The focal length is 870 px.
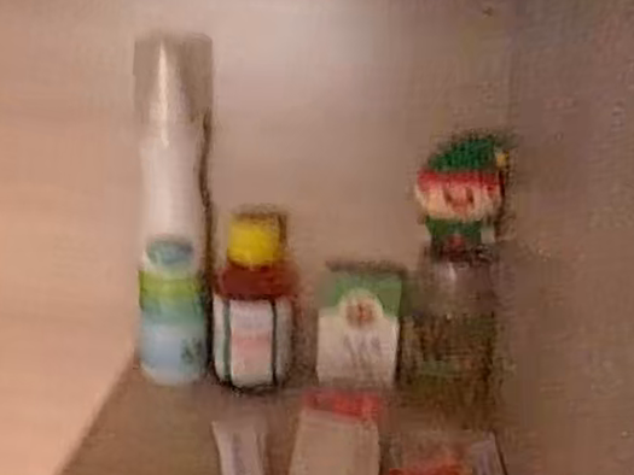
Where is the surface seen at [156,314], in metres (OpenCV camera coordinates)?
(-0.095, 0.045, 0.512)

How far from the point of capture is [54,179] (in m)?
0.771

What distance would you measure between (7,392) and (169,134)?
428 mm

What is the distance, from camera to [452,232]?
48.4 cm

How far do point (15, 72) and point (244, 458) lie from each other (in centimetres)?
43.8

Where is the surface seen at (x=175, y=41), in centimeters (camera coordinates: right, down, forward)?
(-7.8, -10.9, 48.0)

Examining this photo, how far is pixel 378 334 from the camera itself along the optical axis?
1.691ft

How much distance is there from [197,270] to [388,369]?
12.7 cm

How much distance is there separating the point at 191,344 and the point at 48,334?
33.5 centimetres

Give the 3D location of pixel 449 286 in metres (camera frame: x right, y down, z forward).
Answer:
(0.074, 0.027, 0.492)

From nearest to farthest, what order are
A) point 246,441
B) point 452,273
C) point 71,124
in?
1. point 246,441
2. point 452,273
3. point 71,124

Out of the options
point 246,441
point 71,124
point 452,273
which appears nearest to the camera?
point 246,441

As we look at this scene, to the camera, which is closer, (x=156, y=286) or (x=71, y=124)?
(x=156, y=286)

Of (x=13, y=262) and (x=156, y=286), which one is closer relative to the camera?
(x=156, y=286)

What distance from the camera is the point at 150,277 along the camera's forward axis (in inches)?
19.91

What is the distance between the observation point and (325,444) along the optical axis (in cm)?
41.4

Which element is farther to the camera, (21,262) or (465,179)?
(21,262)

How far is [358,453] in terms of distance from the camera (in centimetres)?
40.8

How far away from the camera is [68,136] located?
76.4cm

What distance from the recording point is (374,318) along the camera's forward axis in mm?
509

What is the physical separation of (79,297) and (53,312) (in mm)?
27

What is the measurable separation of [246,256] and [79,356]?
1.252ft

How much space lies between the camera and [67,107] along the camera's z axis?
75.6 centimetres
